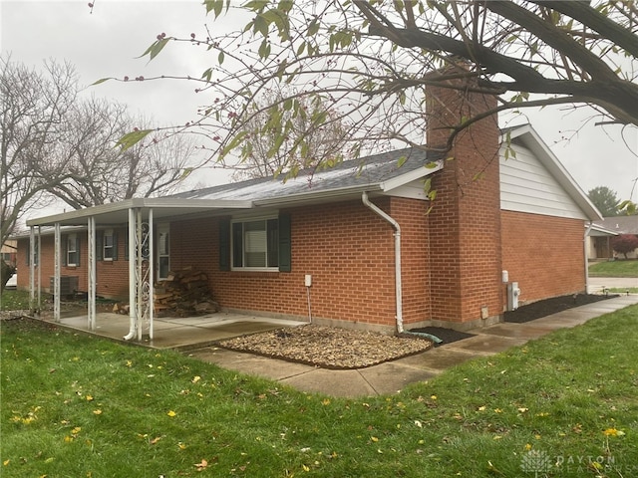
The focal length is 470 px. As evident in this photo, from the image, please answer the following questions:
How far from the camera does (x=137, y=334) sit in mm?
8125

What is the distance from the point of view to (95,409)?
183 inches

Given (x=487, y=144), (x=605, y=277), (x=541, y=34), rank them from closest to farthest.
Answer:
(x=541, y=34) → (x=487, y=144) → (x=605, y=277)

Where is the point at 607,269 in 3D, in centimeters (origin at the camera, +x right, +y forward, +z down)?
(2114, 3419, 223)

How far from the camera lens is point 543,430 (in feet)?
12.6

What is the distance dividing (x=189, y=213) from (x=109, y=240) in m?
6.72

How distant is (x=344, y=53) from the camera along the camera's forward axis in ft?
11.3

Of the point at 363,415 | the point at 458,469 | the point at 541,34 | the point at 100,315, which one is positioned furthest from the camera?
the point at 100,315

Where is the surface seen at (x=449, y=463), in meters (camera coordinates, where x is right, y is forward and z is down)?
(0.93, 3.34, 1.61)

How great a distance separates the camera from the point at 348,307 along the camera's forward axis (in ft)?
29.0

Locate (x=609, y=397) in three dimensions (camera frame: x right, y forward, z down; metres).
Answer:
(2.84, 4.56, 1.55)

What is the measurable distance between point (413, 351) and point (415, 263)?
226 centimetres

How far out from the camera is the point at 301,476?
128 inches

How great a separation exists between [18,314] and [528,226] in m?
14.0

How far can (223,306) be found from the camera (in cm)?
1159

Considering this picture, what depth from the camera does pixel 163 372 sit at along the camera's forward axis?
5867mm

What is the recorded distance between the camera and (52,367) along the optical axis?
6.29 metres

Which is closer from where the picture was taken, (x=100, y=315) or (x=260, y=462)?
(x=260, y=462)

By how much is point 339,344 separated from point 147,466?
14.3ft

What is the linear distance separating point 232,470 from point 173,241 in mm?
10520

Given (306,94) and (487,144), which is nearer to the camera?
(306,94)

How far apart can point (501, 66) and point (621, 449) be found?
9.39 feet
